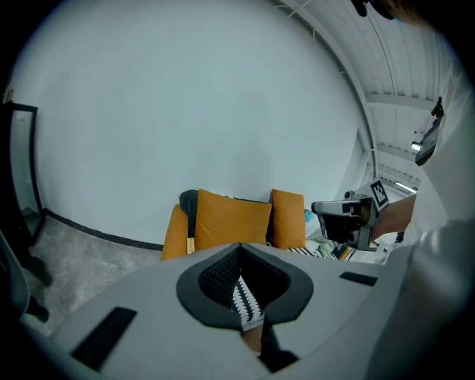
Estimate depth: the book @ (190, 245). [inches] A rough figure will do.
Approx. 17 inches
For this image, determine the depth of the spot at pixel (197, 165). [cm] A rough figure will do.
Approx. 70 centimeters
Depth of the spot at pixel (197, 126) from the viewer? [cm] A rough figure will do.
Approx. 62 centimeters
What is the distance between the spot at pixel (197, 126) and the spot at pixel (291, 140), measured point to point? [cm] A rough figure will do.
Approx. 69 centimeters
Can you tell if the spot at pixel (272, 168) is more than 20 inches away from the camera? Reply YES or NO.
YES
